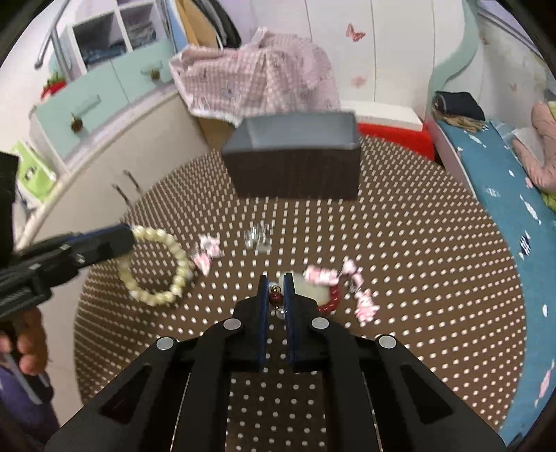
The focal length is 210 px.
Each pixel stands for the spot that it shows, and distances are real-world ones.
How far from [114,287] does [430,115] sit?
1.649 m

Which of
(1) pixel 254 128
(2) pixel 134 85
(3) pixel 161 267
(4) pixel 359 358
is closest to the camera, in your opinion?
(4) pixel 359 358

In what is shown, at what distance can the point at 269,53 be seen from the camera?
568 millimetres

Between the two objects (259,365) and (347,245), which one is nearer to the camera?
(259,365)

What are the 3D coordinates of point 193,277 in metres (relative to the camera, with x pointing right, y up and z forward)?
(-0.081, -0.046, 0.202)

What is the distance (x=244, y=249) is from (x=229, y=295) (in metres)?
0.050

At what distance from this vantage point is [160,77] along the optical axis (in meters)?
0.709

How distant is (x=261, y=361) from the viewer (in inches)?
2.56

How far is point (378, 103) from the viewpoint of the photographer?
3.719 feet

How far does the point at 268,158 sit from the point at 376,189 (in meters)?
0.129

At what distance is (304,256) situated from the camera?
0.632 ft

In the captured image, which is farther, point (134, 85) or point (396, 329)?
point (134, 85)

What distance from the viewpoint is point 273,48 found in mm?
592

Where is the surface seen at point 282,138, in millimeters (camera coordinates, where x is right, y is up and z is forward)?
(12, 128, 277)

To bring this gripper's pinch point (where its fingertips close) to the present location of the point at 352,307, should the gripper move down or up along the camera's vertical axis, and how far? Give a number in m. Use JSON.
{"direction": "down", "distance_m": 0.023}

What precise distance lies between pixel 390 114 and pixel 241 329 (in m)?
1.374

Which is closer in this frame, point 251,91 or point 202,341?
point 202,341

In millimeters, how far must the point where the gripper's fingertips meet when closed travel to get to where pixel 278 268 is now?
62

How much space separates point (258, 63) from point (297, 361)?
82.2 cm

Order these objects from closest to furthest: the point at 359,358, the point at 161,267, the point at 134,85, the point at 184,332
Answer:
1. the point at 359,358
2. the point at 184,332
3. the point at 161,267
4. the point at 134,85

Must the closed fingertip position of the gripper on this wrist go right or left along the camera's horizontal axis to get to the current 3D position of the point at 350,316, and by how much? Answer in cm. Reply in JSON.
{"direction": "right", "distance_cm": 5.8}

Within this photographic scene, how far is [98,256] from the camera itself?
9.9 cm

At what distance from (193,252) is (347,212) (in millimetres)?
169

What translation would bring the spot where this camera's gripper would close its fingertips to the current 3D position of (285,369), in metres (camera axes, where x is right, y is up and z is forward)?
(0.008, -0.065, 0.006)

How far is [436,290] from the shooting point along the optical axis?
0.467ft

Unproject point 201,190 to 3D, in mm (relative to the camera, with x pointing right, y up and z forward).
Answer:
(-103, 60, 291)

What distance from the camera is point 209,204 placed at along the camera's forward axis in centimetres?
26.6
